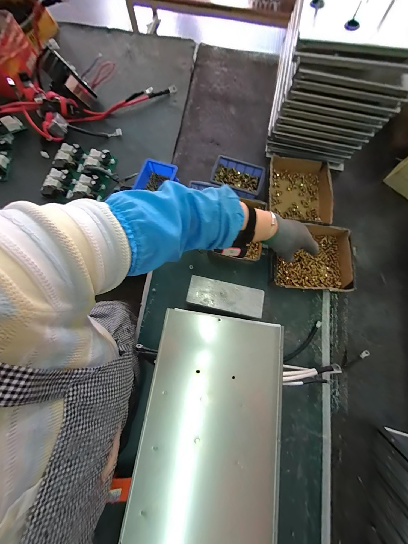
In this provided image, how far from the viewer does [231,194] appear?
0.312 m

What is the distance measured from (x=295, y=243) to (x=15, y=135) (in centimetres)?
87.5

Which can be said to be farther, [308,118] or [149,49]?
[149,49]

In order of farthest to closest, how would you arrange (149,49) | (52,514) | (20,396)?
(149,49)
(52,514)
(20,396)

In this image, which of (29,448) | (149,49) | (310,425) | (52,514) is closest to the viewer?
(29,448)

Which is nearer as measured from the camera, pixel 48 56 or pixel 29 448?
pixel 29 448

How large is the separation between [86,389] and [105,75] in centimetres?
91.0

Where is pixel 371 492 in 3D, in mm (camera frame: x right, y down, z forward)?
(371, 487, 429)

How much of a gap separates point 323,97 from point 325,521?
955 mm

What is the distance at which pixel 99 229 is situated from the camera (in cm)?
18.6

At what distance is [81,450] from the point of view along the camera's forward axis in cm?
20.1

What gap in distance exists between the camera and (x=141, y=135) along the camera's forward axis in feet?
2.128

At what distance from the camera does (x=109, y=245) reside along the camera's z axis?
19.1 centimetres

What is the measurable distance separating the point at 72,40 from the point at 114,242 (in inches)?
43.75

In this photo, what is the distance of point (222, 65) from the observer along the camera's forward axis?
72.1 cm

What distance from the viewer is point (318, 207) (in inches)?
23.08

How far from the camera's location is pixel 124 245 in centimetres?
20.1

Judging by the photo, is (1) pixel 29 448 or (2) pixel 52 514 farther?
(2) pixel 52 514

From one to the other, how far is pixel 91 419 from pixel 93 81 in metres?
0.932

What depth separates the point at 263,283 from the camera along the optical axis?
0.541 meters

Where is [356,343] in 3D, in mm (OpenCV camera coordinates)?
(397, 186, 506)

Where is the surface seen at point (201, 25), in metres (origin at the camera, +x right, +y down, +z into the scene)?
(-0.017, -2.105, 1.656)

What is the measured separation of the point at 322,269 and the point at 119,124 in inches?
31.18
